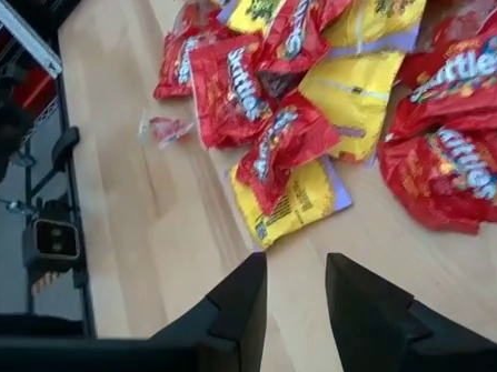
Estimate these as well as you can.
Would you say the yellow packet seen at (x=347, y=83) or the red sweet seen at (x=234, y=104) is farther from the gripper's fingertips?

The red sweet

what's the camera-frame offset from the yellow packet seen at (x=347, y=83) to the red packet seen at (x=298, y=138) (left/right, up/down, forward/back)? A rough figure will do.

Left 3 centimeters, down 4 centimeters, back 0 centimeters

